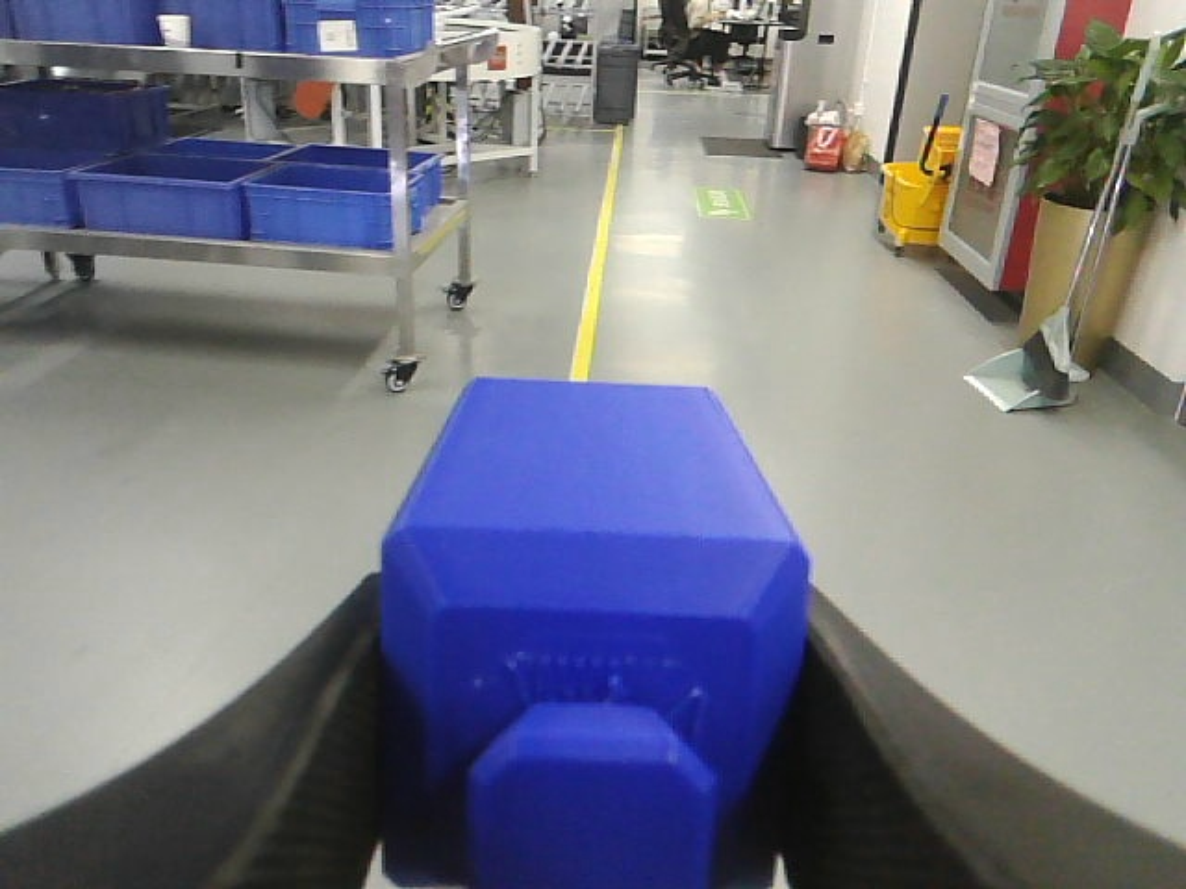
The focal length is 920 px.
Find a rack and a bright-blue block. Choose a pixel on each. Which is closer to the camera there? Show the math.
Rack: pixel (306, 260), depth ≈ 247.9 cm
Bright-blue block: pixel (590, 547), depth ≈ 11.1 cm
Comparison: 11.1 < 247.9
Closer: bright-blue block
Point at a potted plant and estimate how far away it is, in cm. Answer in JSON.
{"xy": [1072, 128], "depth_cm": 270.3}
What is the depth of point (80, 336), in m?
2.856
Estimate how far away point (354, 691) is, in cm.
9.1
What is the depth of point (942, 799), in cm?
7.1
